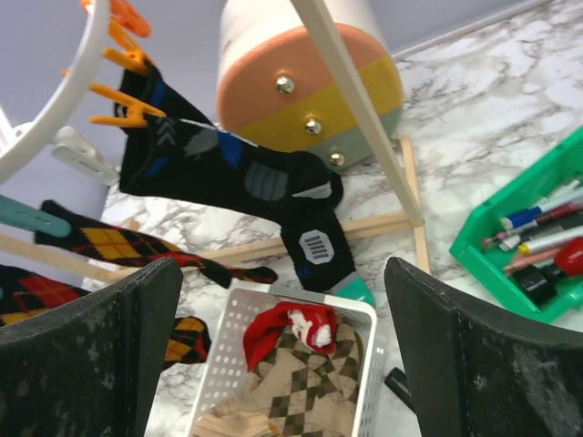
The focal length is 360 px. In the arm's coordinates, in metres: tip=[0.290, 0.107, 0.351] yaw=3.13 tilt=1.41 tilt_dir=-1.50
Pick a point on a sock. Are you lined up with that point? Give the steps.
Sock: at (96, 240)
Spot straight below the gripper: (433, 365)
Offset right in the image ~ -0.203 m
Offset up in the image ~ 0.080 m
Image right, in the arm's axes = (cos(yaw), sin(yaw)) = (cos(3.13), sin(3.13)) = (-1.000, 0.012)
Image up, in the arm's axes = (-sin(yaw), cos(yaw)) = (-0.012, -1.000)
Move = offset right * image right + offset up * image up = -0.203 * (-1.000, 0.012) + 0.080 * (-0.012, -1.000) = (0.202, -0.082) m
New position = tip + move = (0.290, 0.107) + (0.202, -0.082) = (0.492, 0.025) m
Length of the move = sqrt(0.202**2 + (-0.082)**2) = 0.218 m
Lined up (within 0.02 m)? 0.218 >= 0.02, so no
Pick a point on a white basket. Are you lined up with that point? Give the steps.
White basket: at (250, 299)
Spot straight below the gripper: (433, 365)
Offset right in the image ~ -0.224 m
Offset up in the image ~ 0.100 m
Image right, in the arm's axes = (cos(yaw), sin(yaw)) = (cos(3.13), sin(3.13)) = (-1.000, 0.012)
Image up, in the arm's axes = (-sin(yaw), cos(yaw)) = (-0.012, -1.000)
Move = offset right * image right + offset up * image up = -0.224 * (-1.000, 0.012) + 0.100 * (-0.012, -1.000) = (0.223, -0.103) m
New position = tip + move = (0.290, 0.107) + (0.223, -0.103) = (0.513, 0.004) m
Length of the move = sqrt(0.223**2 + (-0.103)**2) = 0.246 m
Lined up (within 0.02 m)? 0.246 >= 0.02, so no
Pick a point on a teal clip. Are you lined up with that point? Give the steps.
Teal clip: at (16, 214)
Spot straight below the gripper: (433, 365)
Offset right in the image ~ -0.212 m
Offset up in the image ~ 0.078 m
Image right, in the arm's axes = (cos(yaw), sin(yaw)) = (cos(3.13), sin(3.13)) = (-1.000, 0.012)
Image up, in the arm's axes = (-sin(yaw), cos(yaw)) = (-0.012, -1.000)
Move = offset right * image right + offset up * image up = -0.212 * (-1.000, 0.012) + 0.078 * (-0.012, -1.000) = (0.211, -0.081) m
New position = tip + move = (0.290, 0.107) + (0.211, -0.081) = (0.501, 0.026) m
Length of the move = sqrt(0.211**2 + (-0.081)**2) = 0.226 m
Lined up (within 0.02 m)? 0.226 >= 0.02, so no
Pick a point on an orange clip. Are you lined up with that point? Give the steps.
Orange clip: at (134, 118)
Spot straight below the gripper: (433, 365)
Offset right in the image ~ -0.137 m
Offset up in the image ~ 0.156 m
Image right, in the arm's axes = (cos(yaw), sin(yaw)) = (cos(3.13), sin(3.13)) = (-1.000, 0.012)
Image up, in the arm's axes = (-sin(yaw), cos(yaw)) = (-0.012, -1.000)
Move = offset right * image right + offset up * image up = -0.137 * (-1.000, 0.012) + 0.156 * (-0.012, -1.000) = (0.135, -0.158) m
New position = tip + move = (0.290, 0.107) + (0.135, -0.158) = (0.425, -0.051) m
Length of the move = sqrt(0.135**2 + (-0.158)**2) = 0.208 m
Lined up (within 0.02 m)? 0.208 >= 0.02, so no
